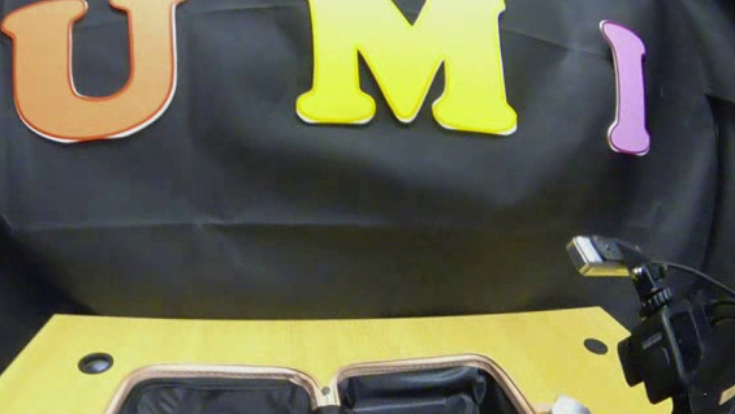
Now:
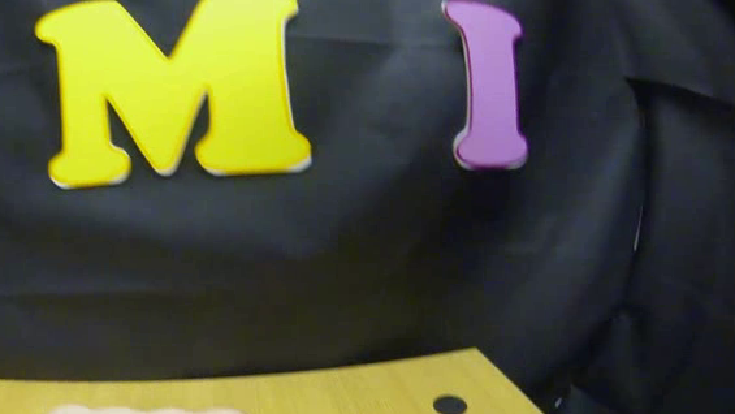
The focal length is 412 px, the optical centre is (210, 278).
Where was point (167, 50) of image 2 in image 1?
[410, 18]
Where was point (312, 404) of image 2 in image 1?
[497, 341]
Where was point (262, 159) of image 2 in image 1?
[484, 121]
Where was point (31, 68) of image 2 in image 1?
[275, 10]
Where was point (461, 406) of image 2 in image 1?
[603, 347]
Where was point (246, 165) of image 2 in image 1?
[471, 125]
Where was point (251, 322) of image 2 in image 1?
[455, 265]
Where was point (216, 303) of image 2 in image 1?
[432, 246]
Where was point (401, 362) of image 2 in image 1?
[552, 312]
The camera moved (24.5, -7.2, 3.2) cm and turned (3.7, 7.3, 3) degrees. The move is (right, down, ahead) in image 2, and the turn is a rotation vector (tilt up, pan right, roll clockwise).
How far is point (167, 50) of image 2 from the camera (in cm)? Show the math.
Same point in image 1: (410, 18)
Lens distortion: too large to triangulate
Depth ≈ 42.8 cm
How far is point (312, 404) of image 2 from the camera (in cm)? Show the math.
Same point in image 1: (497, 341)
Lens distortion: too large to triangulate
Depth ≈ 53.9 cm
